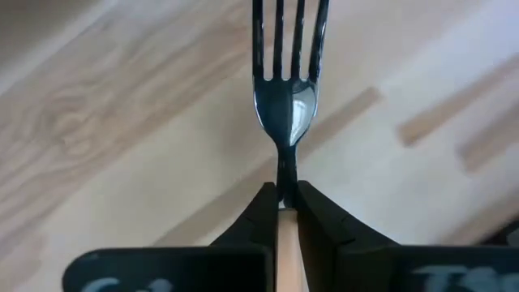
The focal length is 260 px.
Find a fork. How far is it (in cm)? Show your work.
Position in the image: (285, 96)
Endpoints: (255, 103), (316, 103)
Apparent size = 316 − 255 = 61 px
Actual size ≈ 2.3 cm
Depth = focal length × actual size / apparent size = 260 × 2.3 / 61 = 9.8 cm
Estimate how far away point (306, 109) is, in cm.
9.8
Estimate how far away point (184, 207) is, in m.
0.125
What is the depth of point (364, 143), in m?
0.131
